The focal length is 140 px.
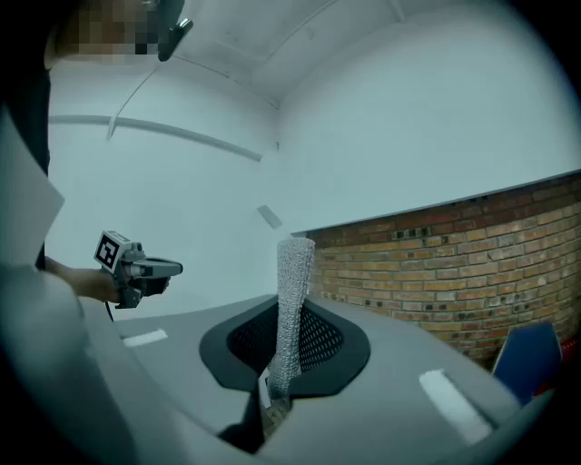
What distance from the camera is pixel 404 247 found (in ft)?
2.043

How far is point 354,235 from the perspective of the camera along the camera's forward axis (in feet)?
2.811

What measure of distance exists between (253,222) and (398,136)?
1107 millimetres

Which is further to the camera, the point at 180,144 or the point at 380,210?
the point at 180,144

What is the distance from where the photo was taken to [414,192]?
0.489 m

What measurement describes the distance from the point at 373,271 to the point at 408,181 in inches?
21.18

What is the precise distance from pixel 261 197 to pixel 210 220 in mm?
452

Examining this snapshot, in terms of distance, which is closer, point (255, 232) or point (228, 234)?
point (228, 234)

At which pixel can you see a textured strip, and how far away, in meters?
(292, 300), 0.082 meters

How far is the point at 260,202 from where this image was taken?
1.110 m

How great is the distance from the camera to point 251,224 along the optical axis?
105.3 centimetres

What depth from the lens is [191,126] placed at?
0.730 metres

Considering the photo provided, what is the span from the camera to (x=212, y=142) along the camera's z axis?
2.907ft

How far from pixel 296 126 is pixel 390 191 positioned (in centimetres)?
104.6

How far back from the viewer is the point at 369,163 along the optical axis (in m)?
0.651

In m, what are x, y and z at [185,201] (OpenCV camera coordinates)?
(-0.696, -0.183, 0.754)

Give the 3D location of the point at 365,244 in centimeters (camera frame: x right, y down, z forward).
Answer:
(46.2, 9.9, 79.9)

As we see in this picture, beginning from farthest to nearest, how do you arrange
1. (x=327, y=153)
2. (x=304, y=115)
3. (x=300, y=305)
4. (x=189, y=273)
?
(x=304, y=115) > (x=327, y=153) > (x=189, y=273) > (x=300, y=305)
